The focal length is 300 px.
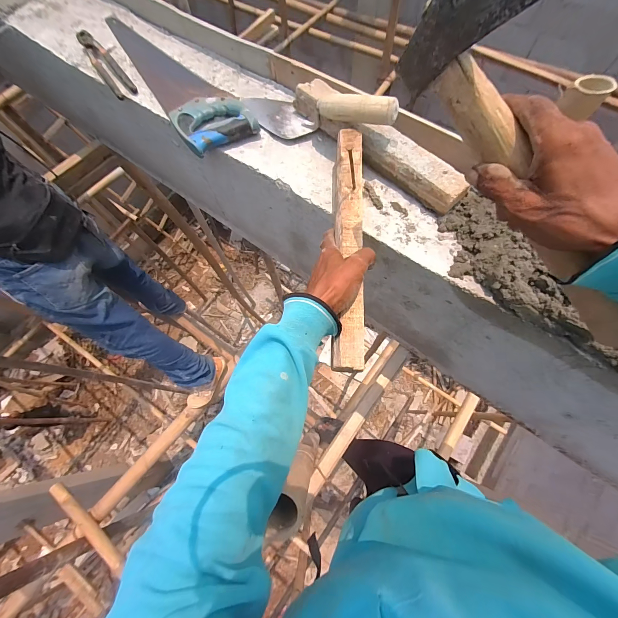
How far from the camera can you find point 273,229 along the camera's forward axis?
0.670 metres

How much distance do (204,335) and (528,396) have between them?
1.511 meters

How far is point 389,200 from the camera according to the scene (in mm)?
479

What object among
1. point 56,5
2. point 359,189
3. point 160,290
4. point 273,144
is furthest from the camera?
point 160,290

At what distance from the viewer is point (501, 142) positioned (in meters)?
0.230

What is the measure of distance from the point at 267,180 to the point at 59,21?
0.670 m

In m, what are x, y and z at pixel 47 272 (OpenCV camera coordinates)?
(-0.718, -0.101, 0.817)

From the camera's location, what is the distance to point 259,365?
305 millimetres

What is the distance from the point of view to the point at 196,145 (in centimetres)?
49.7

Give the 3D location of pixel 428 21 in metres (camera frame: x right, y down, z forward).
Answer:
(0.084, -0.203, 0.210)

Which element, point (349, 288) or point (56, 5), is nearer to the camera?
point (349, 288)

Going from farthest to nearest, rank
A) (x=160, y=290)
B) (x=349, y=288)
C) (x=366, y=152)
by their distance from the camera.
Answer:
(x=160, y=290)
(x=366, y=152)
(x=349, y=288)

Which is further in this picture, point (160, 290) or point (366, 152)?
point (160, 290)

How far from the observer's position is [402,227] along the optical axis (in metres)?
0.463

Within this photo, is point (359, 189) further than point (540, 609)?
Yes

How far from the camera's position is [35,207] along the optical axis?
0.734 metres

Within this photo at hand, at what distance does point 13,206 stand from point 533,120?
1023 millimetres

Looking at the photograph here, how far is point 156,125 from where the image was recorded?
23.62 inches

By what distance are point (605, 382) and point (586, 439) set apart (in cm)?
20.4

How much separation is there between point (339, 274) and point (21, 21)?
3.204 feet

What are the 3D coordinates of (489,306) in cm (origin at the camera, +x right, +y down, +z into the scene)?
(25.5, -0.3, 42.1)

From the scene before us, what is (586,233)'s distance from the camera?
20.5 centimetres

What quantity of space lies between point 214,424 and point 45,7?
3.413 ft
